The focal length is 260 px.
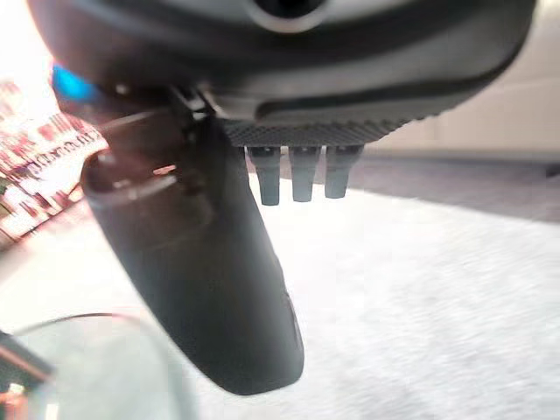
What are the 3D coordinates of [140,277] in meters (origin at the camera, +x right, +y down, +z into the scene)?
(-0.031, 0.013, 0.057)

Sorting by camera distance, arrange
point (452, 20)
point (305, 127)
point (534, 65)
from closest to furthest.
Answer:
point (452, 20)
point (305, 127)
point (534, 65)

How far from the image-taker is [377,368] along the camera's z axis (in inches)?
15.72

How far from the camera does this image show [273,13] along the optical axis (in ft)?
0.13

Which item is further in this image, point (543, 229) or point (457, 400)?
point (543, 229)

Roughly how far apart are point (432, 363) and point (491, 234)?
10.90 inches

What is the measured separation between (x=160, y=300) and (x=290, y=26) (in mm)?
60

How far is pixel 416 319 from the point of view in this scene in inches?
17.02

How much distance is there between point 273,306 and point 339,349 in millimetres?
447

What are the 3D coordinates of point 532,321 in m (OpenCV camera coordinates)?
(0.348, 0.145, 0.354)

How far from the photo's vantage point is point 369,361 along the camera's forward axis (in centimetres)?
41.4

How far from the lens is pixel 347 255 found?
0.63 meters

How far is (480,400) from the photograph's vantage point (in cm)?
31.7

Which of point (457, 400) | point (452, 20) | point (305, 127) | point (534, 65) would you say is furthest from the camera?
point (534, 65)

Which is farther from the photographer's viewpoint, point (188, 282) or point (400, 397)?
point (400, 397)

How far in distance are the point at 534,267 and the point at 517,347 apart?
0.14 metres

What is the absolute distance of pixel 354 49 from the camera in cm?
4.4

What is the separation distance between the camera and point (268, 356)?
7.2 centimetres

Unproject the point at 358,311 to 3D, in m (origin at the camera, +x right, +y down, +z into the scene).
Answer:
(0.149, 0.179, 0.495)

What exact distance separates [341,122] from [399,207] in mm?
683

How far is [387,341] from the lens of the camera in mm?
425

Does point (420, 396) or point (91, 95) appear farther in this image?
point (420, 396)
